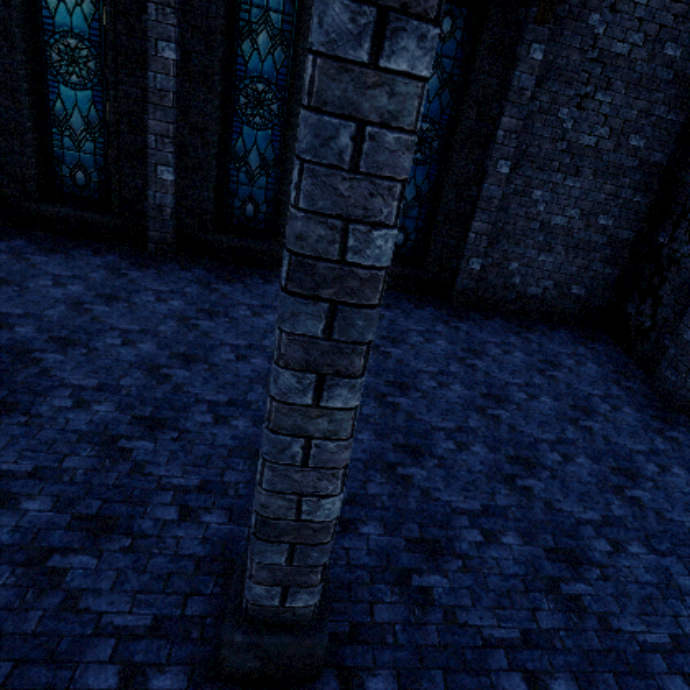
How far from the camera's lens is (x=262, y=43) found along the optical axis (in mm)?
9324

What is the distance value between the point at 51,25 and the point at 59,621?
30.4ft

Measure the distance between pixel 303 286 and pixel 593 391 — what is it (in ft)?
25.1

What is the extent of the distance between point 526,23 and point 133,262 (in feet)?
26.4

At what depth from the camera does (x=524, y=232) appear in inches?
407

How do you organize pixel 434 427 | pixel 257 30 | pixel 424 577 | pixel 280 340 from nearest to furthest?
pixel 280 340
pixel 424 577
pixel 434 427
pixel 257 30

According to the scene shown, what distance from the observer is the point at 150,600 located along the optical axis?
4.31 metres

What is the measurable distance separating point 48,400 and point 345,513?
141 inches

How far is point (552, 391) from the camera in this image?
836 centimetres

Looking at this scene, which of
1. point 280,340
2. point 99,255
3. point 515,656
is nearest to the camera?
point 280,340

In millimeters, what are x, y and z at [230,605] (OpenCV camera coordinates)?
(-770, 1825, 3784)

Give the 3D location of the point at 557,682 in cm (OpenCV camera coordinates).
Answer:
(173, 274, 403)

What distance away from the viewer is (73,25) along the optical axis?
9301 millimetres

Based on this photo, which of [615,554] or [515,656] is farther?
[615,554]

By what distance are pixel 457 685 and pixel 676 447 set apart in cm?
554

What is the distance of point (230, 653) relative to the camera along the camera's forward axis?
3643 mm

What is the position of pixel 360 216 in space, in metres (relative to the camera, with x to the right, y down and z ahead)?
(0.08, -0.57, 2.36)

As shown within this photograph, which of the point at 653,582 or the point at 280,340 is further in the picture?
the point at 653,582

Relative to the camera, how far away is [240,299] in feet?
31.2

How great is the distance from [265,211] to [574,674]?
911cm

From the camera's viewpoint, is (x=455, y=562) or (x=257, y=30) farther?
(x=257, y=30)

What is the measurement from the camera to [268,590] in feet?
11.5

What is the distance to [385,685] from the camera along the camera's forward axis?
153 inches
